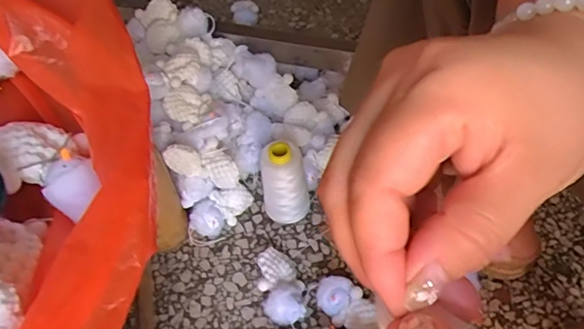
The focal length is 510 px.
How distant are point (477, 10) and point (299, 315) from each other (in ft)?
1.15

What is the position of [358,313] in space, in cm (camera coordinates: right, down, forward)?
(7.0, 15.5, 52.7)

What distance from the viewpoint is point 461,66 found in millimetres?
141

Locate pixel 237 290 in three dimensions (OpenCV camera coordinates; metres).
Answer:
(-0.063, 0.144, 0.578)

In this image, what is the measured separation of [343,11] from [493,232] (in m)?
0.83

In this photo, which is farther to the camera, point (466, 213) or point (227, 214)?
point (227, 214)

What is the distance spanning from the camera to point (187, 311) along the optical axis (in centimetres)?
56.8

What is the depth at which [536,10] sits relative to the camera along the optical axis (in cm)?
18.4

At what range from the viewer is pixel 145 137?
0.24m

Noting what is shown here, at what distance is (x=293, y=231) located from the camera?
2.050 feet

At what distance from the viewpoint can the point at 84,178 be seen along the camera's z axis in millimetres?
247

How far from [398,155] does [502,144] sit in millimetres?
31

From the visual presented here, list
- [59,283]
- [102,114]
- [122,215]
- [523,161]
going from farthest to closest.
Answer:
[102,114], [122,215], [59,283], [523,161]

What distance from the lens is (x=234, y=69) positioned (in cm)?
67.7

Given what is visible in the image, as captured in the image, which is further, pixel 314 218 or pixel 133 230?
pixel 314 218

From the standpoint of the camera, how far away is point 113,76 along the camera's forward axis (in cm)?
26.2

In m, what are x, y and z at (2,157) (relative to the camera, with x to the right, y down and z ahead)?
(-0.149, -0.004, 0.261)

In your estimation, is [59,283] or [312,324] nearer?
[59,283]

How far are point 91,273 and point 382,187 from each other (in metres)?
0.12

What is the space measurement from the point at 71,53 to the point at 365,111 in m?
0.19

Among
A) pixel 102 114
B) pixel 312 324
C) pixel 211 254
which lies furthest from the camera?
pixel 211 254

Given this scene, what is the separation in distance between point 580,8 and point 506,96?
0.203ft

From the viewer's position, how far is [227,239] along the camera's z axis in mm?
621
